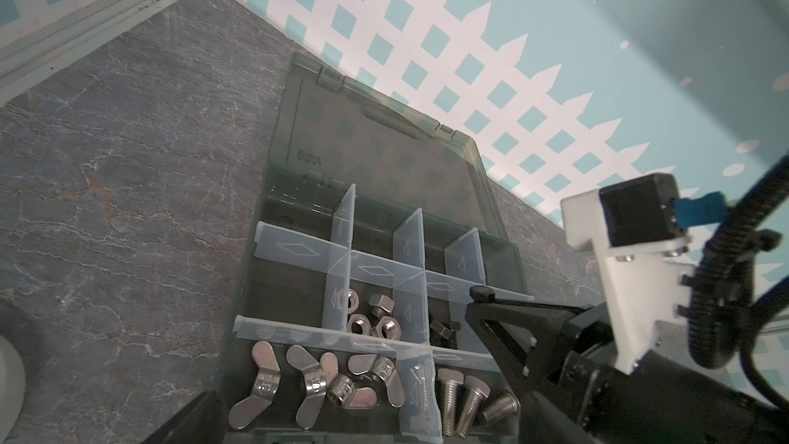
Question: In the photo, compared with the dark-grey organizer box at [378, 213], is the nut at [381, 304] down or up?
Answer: Down.

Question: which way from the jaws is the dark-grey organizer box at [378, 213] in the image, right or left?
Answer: Right.

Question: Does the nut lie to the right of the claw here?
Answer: Yes.

